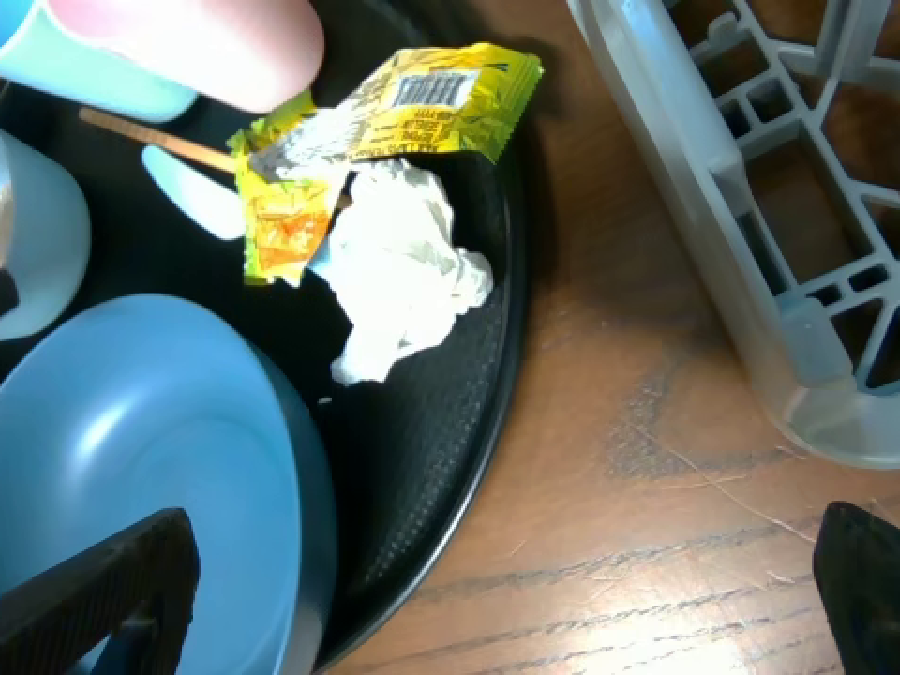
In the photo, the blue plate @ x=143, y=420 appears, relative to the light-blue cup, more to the right.
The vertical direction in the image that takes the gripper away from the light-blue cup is down.
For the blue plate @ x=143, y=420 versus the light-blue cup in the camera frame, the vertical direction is down.
